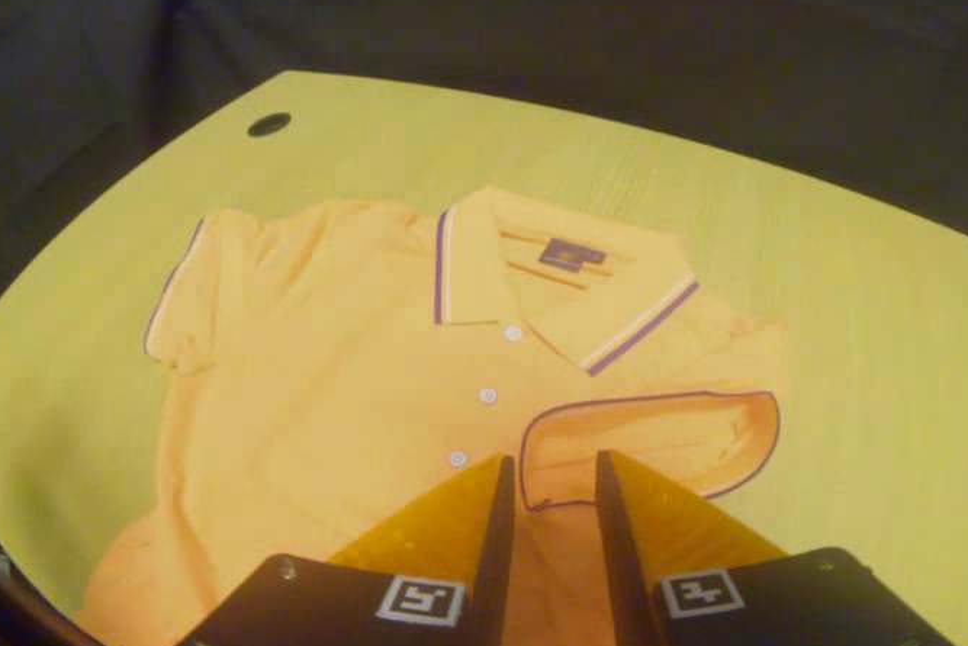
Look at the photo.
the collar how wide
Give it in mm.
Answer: 153 mm.
